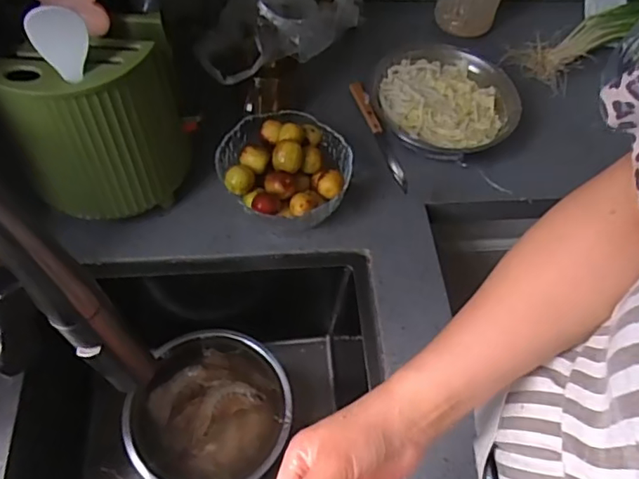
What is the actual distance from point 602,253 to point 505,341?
0.082m

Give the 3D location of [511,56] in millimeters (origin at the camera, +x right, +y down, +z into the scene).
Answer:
(295, -281, 853)

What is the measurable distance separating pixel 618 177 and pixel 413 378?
0.187 meters

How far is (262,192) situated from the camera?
641 millimetres

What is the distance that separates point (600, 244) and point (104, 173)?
455mm

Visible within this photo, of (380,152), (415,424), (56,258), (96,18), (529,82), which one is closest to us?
(56,258)

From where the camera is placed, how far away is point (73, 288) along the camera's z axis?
11.03 inches

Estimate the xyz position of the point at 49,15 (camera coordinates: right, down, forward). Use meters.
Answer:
(-0.219, -0.182, 0.451)

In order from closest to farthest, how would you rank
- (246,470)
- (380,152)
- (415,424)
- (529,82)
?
(415,424)
(246,470)
(380,152)
(529,82)

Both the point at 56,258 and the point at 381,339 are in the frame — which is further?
the point at 381,339

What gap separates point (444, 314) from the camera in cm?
62.1

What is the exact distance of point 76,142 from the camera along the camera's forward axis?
1.722 ft

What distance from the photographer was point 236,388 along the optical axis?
71.5cm

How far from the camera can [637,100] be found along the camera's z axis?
26.5cm

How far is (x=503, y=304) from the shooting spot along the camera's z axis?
0.362m

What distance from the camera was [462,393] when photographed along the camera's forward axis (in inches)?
14.71

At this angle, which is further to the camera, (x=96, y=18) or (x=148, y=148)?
(x=148, y=148)

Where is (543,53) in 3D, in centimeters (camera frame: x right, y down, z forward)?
(34.2, -28.5, 85.0)

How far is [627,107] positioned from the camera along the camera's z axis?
270 millimetres

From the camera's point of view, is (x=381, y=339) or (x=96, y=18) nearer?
(x=96, y=18)

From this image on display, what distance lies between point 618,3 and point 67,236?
3.240 ft

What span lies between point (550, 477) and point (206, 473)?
0.455m

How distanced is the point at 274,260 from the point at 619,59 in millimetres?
574
